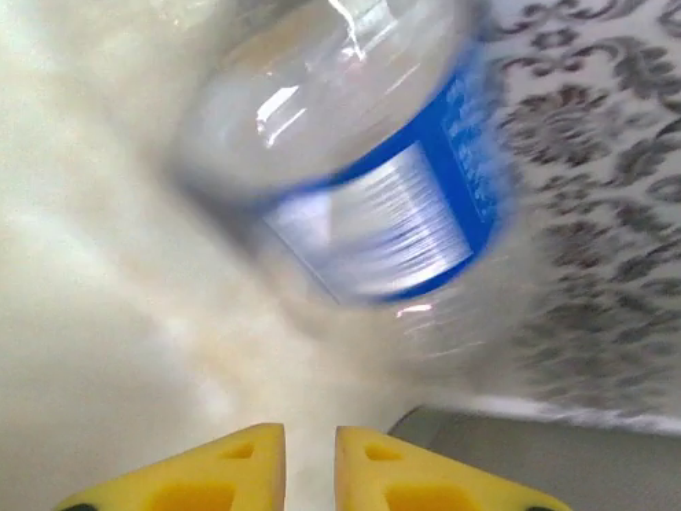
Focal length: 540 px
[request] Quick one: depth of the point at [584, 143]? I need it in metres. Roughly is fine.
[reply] 0.15 m
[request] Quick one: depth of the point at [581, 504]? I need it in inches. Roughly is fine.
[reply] 7 in
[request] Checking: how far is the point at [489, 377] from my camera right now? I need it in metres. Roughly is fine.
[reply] 0.33 m
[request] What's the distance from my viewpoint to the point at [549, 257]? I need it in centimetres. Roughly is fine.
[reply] 20 cm
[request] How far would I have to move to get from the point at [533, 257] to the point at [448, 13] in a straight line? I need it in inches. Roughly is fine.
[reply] 4 in
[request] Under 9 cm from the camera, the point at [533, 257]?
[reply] no
